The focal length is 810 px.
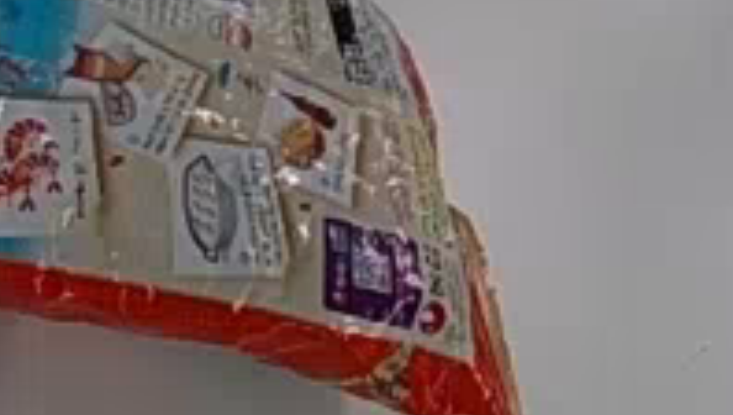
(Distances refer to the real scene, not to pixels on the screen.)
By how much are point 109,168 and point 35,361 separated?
63 mm

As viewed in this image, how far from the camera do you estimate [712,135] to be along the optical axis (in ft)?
1.543

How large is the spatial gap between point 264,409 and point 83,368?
0.057 m

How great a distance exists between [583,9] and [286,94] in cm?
28.1

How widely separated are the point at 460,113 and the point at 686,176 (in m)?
0.143

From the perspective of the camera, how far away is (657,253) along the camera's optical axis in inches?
15.49

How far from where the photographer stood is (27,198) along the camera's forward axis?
0.176m

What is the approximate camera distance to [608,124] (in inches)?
16.64

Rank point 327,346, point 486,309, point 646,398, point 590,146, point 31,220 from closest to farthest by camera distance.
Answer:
1. point 31,220
2. point 327,346
3. point 486,309
4. point 646,398
5. point 590,146

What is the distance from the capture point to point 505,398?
0.237 meters

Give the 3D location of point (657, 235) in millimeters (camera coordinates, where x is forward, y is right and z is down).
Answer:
(400, 132, 11)

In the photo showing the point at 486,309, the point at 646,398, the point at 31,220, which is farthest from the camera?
the point at 646,398

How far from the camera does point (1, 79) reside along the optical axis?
185 mm

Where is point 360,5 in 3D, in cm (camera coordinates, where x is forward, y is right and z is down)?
(29.1, -0.2, -7.4)

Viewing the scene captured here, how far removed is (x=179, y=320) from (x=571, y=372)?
186 mm

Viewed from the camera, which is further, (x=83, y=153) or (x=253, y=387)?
(x=253, y=387)

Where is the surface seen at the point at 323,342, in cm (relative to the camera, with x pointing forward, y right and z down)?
(20.6, -1.1, 3.3)

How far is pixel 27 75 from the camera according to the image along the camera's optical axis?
0.189m

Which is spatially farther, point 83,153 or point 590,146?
point 590,146

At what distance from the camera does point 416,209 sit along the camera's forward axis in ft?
0.783

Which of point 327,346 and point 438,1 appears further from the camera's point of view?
point 438,1

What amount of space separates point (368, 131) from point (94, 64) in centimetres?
8.5

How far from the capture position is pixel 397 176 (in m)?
0.241
